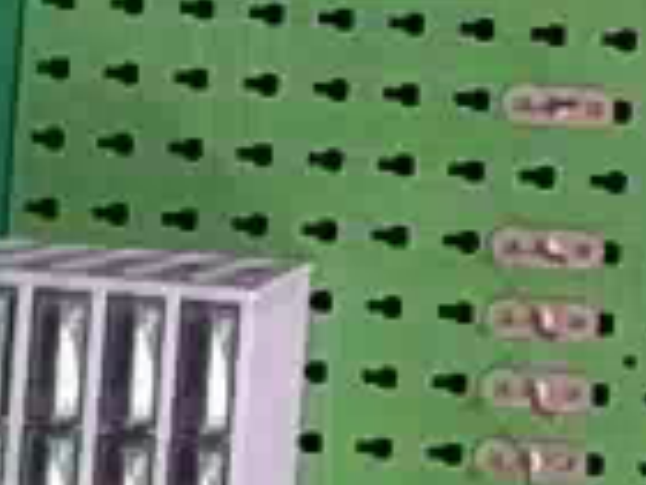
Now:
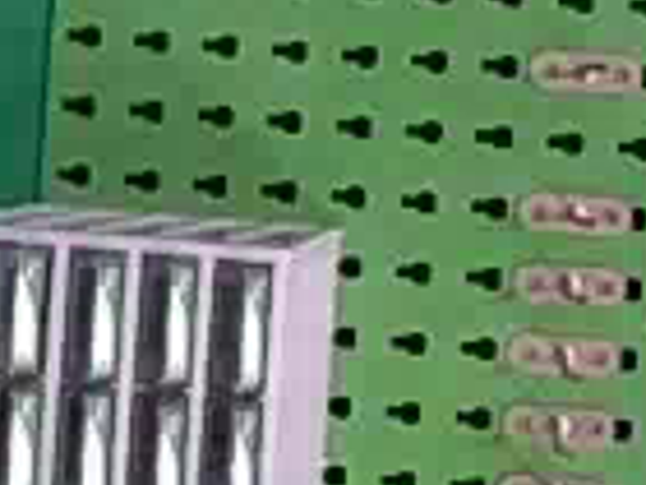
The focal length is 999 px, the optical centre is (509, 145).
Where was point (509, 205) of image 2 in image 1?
[481, 239]
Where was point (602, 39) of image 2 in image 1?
[573, 73]
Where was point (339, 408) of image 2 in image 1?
[309, 444]
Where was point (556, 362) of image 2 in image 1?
[528, 397]
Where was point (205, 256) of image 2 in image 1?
[171, 296]
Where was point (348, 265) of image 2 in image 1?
[319, 299]
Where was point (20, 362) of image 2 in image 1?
out of view
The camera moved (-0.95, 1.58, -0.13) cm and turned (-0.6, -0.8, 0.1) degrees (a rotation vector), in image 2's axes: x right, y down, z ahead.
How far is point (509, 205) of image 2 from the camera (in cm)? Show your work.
In image 1: (481, 239)
Lens distortion: small
With the camera's turn undone = (481, 239) rotated by (0.6, 0.8, -0.1) degrees = (495, 228)
Shift in y = 228 - 205 = 23 px
Pixels from centre = 228 - 145 = 83 px
Depth = (focal length * move down - pixels from centre * move ahead) / shift = (999 * 1.58 - 83 * (-0.13)) / 23 = (1578.42 - (-10.79)) / 23 = 1589.21 / 23 = 69.1 cm
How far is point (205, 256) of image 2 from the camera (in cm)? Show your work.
In image 1: (171, 296)
Lens distortion: small
With the camera's turn undone = (171, 296) rotated by (0.6, 0.8, -0.1) degrees = (187, 285)
Shift in y = 285 - 256 = 29 px
Pixels from centre = 285 - 145 = 140 px
Depth = (focal length * move down - pixels from centre * move ahead) / shift = (999 * 1.58 - 140 * (-0.13)) / 29 = (1578.42 - (-18.2)) / 29 = 1596.62 / 29 = 55.1 cm
